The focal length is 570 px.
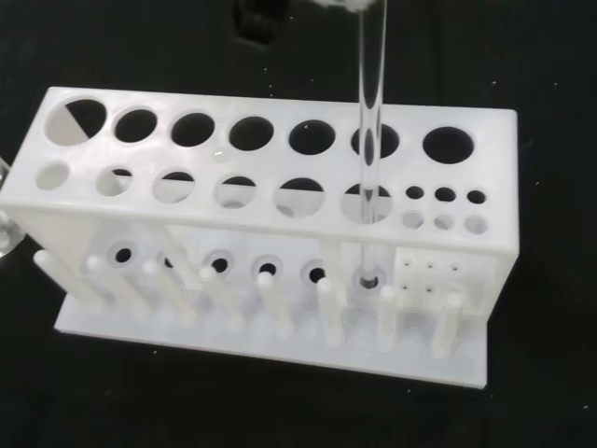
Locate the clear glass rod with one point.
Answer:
[371, 121]

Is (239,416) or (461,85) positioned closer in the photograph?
(239,416)

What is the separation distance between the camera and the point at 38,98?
411 millimetres

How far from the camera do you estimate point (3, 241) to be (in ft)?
1.122

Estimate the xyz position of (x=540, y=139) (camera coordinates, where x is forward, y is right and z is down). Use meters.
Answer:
(0.348, 0.145, -0.052)

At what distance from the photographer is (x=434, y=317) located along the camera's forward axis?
0.294m

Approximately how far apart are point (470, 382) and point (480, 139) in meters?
0.119

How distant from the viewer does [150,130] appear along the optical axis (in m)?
0.382

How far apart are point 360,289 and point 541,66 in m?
0.198

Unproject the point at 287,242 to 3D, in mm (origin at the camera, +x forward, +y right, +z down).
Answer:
(327, -8, 10)

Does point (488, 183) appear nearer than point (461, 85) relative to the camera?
Yes

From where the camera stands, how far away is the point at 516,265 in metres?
0.310

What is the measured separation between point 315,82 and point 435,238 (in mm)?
199

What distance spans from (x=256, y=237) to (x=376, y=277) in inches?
2.88

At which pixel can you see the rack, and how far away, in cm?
(280, 166), 25.1 cm

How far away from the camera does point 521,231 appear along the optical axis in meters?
0.319

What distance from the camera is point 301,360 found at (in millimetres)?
294

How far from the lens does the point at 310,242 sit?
32.5cm
